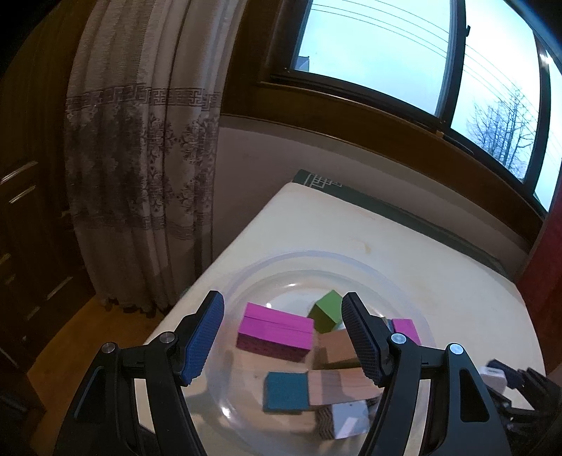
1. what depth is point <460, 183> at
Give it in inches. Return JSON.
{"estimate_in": 16.5}
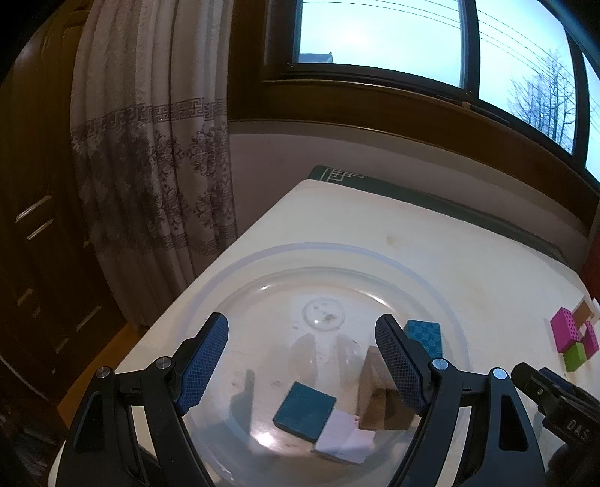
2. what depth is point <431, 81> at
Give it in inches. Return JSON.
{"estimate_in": 14.9}
